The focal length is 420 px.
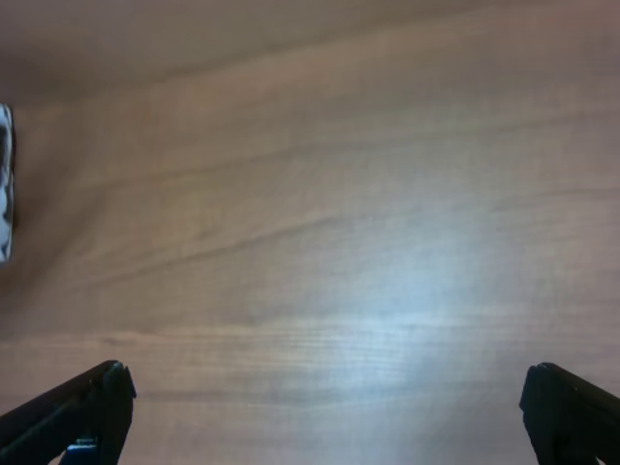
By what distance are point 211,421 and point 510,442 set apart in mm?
319

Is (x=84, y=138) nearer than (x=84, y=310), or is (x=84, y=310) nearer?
(x=84, y=310)

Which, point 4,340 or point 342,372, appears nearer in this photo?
point 342,372

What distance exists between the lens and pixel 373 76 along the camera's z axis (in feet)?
1.754

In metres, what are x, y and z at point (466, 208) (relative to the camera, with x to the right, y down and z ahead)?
(0.176, -0.027, 0.461)

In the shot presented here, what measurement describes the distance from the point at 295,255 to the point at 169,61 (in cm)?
34.4

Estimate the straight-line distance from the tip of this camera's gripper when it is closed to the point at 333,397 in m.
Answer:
0.385

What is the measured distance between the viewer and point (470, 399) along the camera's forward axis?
16.27 inches

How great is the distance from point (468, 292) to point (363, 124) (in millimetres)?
238

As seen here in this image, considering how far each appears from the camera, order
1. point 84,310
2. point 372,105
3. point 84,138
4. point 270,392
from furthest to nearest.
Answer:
point 84,138
point 84,310
point 372,105
point 270,392

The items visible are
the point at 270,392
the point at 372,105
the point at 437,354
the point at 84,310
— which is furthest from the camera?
the point at 84,310

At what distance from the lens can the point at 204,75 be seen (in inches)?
24.12

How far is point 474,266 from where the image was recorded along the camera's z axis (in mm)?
443

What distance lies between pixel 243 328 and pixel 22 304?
341 mm

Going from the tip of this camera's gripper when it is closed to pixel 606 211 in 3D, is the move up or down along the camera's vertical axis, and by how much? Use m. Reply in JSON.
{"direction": "up", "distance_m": 0.057}

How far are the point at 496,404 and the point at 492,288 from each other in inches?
4.53

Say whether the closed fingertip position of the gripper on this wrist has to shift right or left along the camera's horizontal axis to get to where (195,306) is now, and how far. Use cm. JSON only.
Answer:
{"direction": "left", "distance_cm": 14.4}

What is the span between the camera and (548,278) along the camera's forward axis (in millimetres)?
420

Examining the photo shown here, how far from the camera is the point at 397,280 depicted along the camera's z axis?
0.463 m

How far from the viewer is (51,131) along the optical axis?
67.2 centimetres

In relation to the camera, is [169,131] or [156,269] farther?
[169,131]

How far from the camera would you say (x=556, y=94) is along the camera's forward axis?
46.3 cm

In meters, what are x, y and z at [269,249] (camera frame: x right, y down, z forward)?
(-0.049, 0.021, 0.516)

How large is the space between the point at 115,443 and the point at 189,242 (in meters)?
0.476

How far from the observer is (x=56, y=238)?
0.615m

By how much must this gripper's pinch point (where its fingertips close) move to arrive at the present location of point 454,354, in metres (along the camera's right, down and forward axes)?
(0.146, 0.092, 0.333)

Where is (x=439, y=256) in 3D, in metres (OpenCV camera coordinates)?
(0.144, 0.026, 0.456)
